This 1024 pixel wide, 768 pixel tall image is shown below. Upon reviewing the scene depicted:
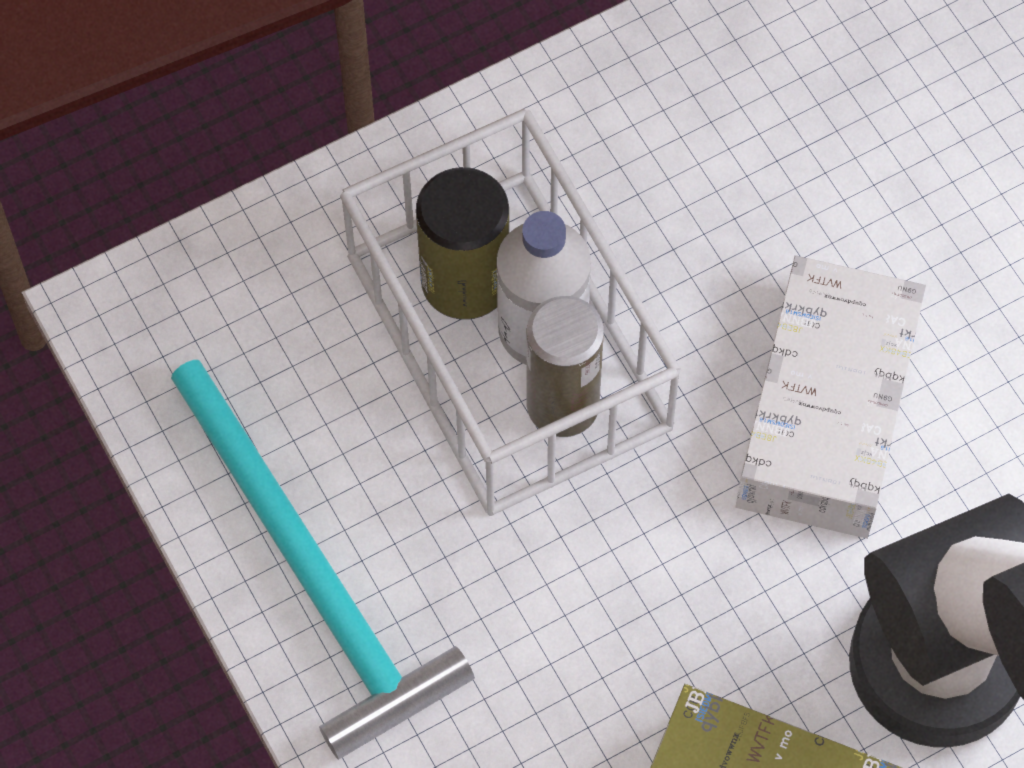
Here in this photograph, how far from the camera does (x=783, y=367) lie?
210.9 cm

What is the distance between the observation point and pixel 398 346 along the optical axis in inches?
85.56

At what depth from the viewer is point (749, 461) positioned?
81.88 inches

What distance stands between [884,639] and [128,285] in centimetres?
61.6

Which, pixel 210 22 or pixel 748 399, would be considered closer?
pixel 748 399

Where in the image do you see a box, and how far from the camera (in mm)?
(830, 397), 2099 mm

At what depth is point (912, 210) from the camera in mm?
2226

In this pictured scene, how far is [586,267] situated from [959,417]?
11.90 inches

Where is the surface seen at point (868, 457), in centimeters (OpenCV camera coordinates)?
(25.0, 5.2, 208.1)

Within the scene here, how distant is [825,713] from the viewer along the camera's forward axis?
81.34 inches

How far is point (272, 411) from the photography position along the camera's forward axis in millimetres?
2161

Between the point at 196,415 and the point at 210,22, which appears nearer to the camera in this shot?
the point at 196,415

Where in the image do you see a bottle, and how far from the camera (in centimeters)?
(537, 274), 206.2 centimeters

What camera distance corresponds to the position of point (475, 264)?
2.106 metres

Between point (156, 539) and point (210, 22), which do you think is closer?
point (156, 539)

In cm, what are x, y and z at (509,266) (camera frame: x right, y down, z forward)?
(-0.2, -8.2, 207.5)

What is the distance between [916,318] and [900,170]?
0.534ft

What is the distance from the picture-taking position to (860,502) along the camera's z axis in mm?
2067

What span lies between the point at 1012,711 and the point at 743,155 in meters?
0.474
